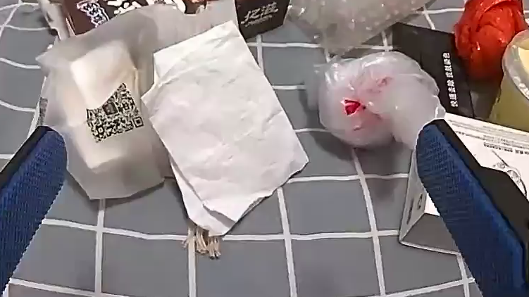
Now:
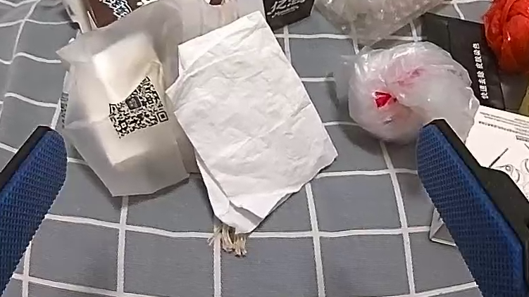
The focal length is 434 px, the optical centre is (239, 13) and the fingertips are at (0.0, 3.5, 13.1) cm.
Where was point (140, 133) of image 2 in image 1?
[117, 138]
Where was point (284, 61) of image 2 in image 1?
[256, 69]
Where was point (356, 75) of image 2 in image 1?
[327, 83]
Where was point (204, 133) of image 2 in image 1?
[179, 138]
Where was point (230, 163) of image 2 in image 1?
[204, 168]
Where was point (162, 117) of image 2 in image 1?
[138, 122]
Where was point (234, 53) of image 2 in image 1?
[208, 61]
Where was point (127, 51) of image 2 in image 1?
[104, 58]
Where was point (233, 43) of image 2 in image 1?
[207, 52]
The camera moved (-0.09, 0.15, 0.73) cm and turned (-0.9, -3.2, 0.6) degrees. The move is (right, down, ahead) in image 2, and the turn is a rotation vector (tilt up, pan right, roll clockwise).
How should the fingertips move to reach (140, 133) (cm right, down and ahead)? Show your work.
In image 1: (117, 138)
Lens distortion: small
Corrected for the turn = (117, 138) rotated by (0.9, 3.2, -0.6) degrees = (144, 130)
Shift in x = 144 − 140 = 4 px, too small to triangulate
Depth by eye ≈ 20.2 cm
Right of the camera ≈ -4.8 cm
Down from the camera ≈ 5.8 cm
Offset = (right, down, depth) − fingertips = (-4.8, 5.8, 20.2) − (0.0, 3.5, 13.1) = (-4.8, 2.3, 7.1) cm
Between the fingers? no
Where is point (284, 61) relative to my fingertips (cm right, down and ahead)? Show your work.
In image 1: (256, 69)
Lens distortion: small
Corrected for the turn = (256, 69) rotated by (0.9, 3.2, -0.6) degrees = (281, 62)
Shift in x = 281 − 284 = -3 px, too small to triangulate
Depth by eye ≈ 22.2 cm
Right of the camera = (x − centre x) × depth / focal length = (284 − 239) × 22.2 / 434 = 2.3 cm
Down from the camera = (y − centre y) × depth / focal length = (61 − 13) × 22.2 / 434 = 2.5 cm
Offset = (right, down, depth) − fingertips = (2.3, 2.5, 22.2) − (0.0, 3.5, 13.1) = (2.3, -1.0, 9.1) cm
Between the fingers? no
